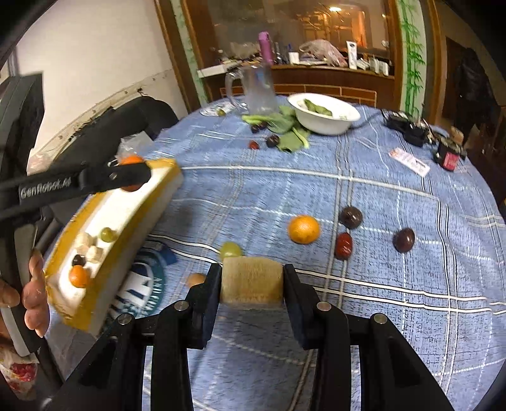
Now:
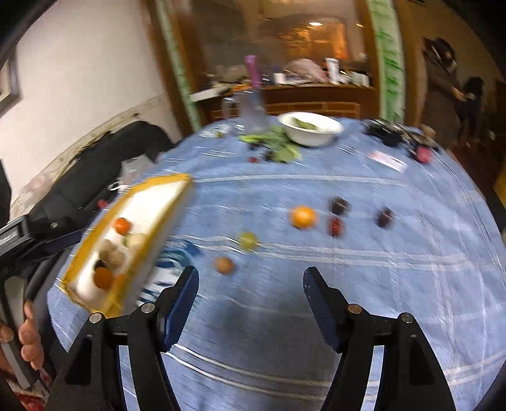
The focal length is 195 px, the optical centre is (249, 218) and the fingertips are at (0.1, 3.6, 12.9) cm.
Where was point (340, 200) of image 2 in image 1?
[350, 208]
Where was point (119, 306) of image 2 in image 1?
[94, 312]
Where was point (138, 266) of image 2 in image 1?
[114, 267]
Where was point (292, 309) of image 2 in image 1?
[271, 348]
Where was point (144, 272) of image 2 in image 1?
[119, 275]
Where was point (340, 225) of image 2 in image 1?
[348, 242]
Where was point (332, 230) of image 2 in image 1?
[337, 248]
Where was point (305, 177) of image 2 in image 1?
[312, 173]
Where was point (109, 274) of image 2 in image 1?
[86, 274]
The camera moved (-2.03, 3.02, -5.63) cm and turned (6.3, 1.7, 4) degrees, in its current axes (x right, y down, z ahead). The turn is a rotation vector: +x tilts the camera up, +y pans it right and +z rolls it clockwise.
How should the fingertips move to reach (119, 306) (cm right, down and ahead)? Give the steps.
In image 1: (94, 312)
Lens distortion: too large to triangulate
Estimated depth ≈ 17.9 cm
Right of the camera ≈ -15.8 cm
Down from the camera ≈ 10.7 cm
Offset = (right, down, depth) − fingertips = (-15.8, 10.7, 17.9) − (0.1, 3.6, 12.9) = (-15.9, 7.1, 5.0) cm
Between the fingers? no
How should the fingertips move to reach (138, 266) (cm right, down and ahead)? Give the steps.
In image 1: (114, 267)
Lens distortion: too large to triangulate
Estimated depth ≈ 21.9 cm
Right of the camera ≈ -14.5 cm
Down from the camera ≈ 6.3 cm
Offset = (right, down, depth) − fingertips = (-14.5, 6.3, 21.9) − (0.1, 3.6, 12.9) = (-14.6, 2.7, 9.0) cm
Between the fingers? no
